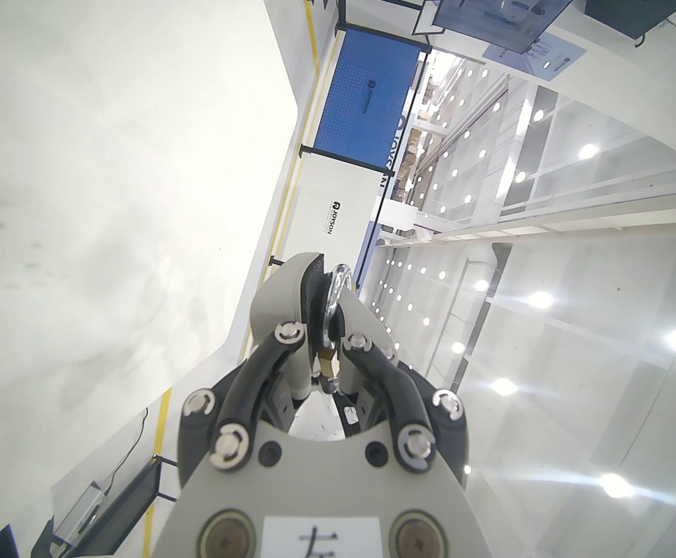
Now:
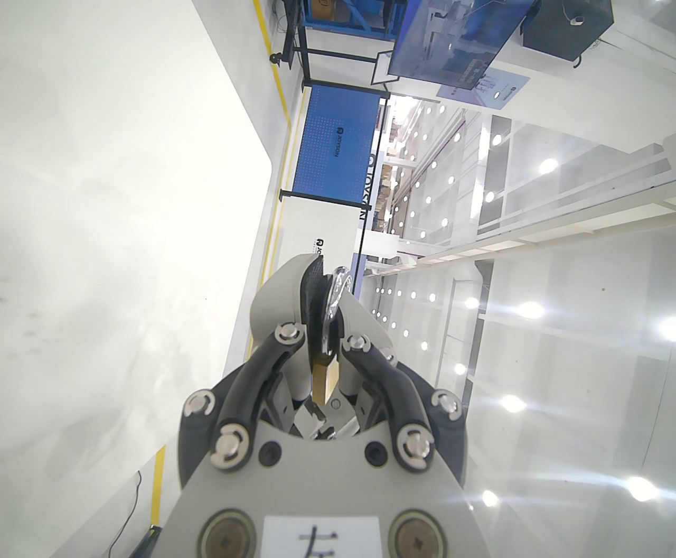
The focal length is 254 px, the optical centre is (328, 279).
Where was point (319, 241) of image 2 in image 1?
[335, 204]
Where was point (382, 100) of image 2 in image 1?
[422, 55]
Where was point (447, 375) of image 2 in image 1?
[444, 352]
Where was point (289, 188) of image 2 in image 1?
[310, 144]
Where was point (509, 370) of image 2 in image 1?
[507, 355]
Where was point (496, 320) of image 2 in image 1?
[503, 305]
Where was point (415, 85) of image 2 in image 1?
[460, 41]
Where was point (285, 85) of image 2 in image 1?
[317, 26]
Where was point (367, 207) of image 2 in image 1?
[390, 173]
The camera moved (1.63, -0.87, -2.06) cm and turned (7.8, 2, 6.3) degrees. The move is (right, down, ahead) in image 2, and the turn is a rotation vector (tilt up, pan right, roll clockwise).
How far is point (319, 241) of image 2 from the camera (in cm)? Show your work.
In image 1: (335, 204)
Lens distortion: small
Corrected for the turn = (335, 204) rotated by (-7.8, -2, -6.3) degrees = (320, 240)
Parallax in x = 320 - 319 = 1 px, too small to triangulate
Estimated depth ≈ 324.6 cm
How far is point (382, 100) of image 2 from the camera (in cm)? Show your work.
In image 1: (422, 55)
Lens distortion: too large to triangulate
Estimated depth ≈ 326.9 cm
